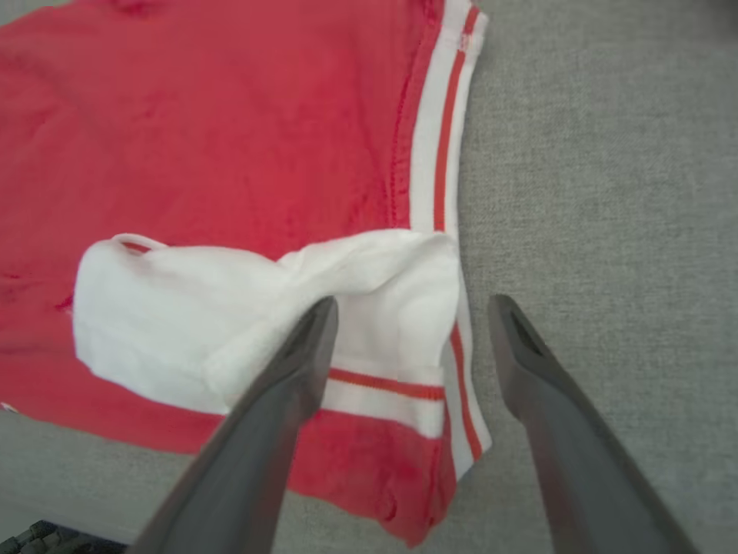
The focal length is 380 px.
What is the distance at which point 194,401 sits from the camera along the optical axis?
12.3 centimetres

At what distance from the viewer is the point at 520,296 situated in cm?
11.7

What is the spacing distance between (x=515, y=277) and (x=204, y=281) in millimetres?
100

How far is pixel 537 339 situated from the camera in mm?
86

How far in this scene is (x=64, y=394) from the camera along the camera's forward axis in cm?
17.0

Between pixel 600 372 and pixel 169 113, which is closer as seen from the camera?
pixel 600 372

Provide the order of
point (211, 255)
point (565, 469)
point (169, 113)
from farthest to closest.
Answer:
point (169, 113) > point (211, 255) > point (565, 469)

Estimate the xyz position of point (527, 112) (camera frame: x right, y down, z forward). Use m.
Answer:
(0.055, -0.057, 0.127)

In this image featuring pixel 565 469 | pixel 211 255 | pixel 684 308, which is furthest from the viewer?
pixel 211 255

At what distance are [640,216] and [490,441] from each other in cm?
8.2

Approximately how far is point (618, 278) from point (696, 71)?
0.245 ft

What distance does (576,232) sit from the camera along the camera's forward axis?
0.115 meters

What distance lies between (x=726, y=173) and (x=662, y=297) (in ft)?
0.142

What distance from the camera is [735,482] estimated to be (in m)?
0.091

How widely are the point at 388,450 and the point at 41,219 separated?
0.198m

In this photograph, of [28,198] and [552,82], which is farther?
[28,198]

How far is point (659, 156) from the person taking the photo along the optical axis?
11.1 centimetres

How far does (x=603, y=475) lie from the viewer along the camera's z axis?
0.058 metres

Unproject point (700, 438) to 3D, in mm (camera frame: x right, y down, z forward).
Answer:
(90, 44, 95)

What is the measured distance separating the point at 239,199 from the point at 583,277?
0.128 metres

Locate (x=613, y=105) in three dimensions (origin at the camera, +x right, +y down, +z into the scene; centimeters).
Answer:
(8.0, -5.7, 11.9)

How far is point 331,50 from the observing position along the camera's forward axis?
15.4 centimetres

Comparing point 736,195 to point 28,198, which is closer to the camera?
point 736,195
